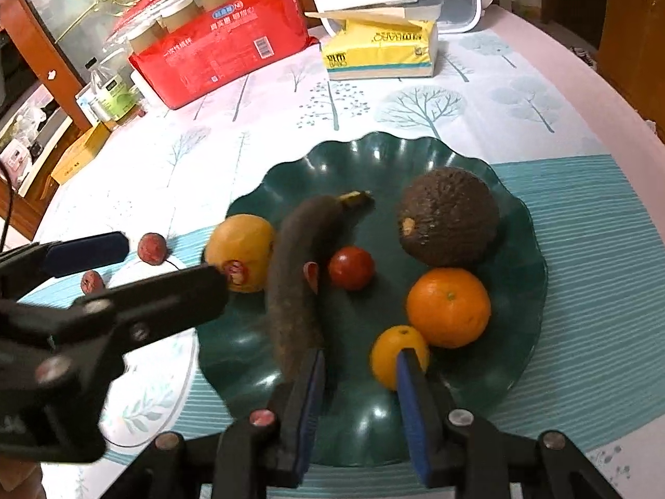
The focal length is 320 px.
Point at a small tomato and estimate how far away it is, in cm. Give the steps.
Location: (350, 267)
Opposite edges: (329, 260), (373, 276)
Size in the image = √((373 - 329)² + (276 - 260)²) = 47 px
Actual size ≈ 2.8 cm
Depth = focal length × actual size / size in the image = 320 × 2.8 / 47 = 19.1 cm
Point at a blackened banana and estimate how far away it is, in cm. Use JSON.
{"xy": [298, 280], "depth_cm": 18.5}
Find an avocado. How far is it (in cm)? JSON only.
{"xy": [449, 215], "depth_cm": 15.2}
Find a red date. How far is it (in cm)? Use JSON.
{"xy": [92, 280], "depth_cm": 26.3}
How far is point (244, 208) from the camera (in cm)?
24.1
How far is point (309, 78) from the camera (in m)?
0.370
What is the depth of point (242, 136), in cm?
33.6
